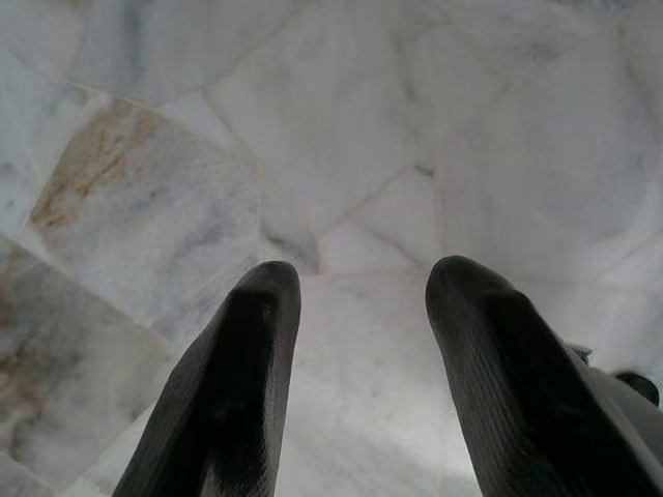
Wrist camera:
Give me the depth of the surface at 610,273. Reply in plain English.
I'd estimate 65.3 centimeters.
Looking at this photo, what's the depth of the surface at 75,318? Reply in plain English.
The camera is 73.7 centimeters from the surface at 75,318.
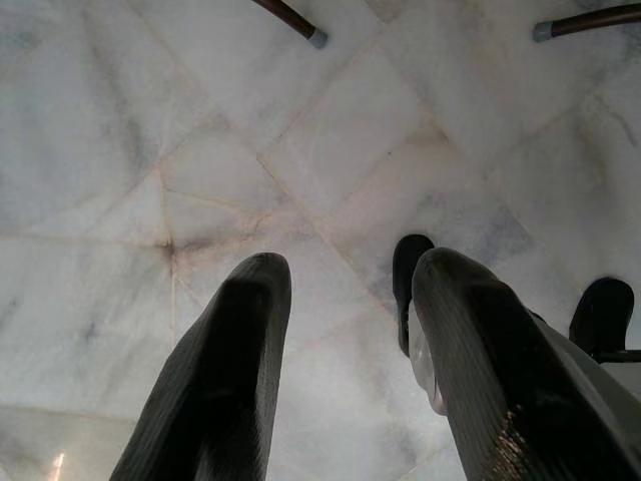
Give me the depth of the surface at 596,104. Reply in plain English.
I'd estimate 63.3 centimeters.
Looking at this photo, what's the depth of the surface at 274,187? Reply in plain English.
The camera is 68.8 centimeters from the surface at 274,187.
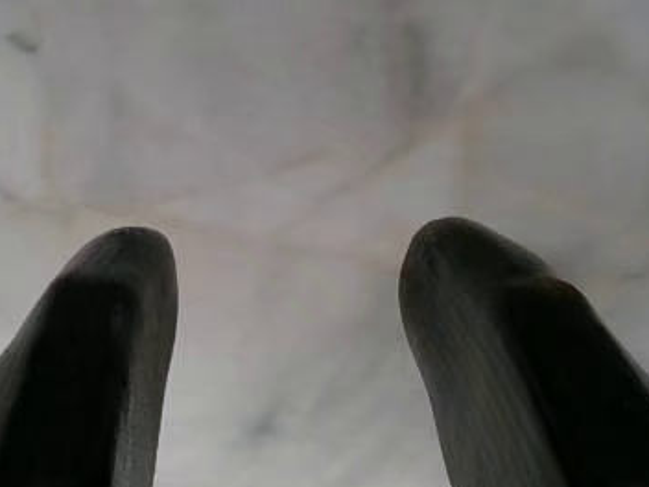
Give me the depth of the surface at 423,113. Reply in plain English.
I'd estimate 69.9 centimeters.
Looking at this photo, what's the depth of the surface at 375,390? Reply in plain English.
The camera is 70.2 centimeters from the surface at 375,390.
